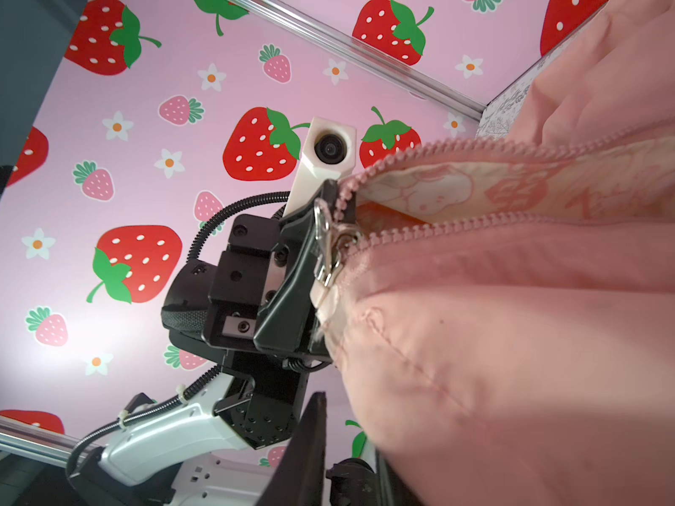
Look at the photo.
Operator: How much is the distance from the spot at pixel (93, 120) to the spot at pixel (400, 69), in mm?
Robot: 725 millimetres.
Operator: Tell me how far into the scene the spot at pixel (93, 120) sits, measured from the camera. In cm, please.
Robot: 65.6 centimetres.
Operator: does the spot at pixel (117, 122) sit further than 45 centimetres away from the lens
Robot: Yes.
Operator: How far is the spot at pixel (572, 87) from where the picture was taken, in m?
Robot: 0.316 metres.
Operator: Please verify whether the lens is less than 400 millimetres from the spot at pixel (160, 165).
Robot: No.
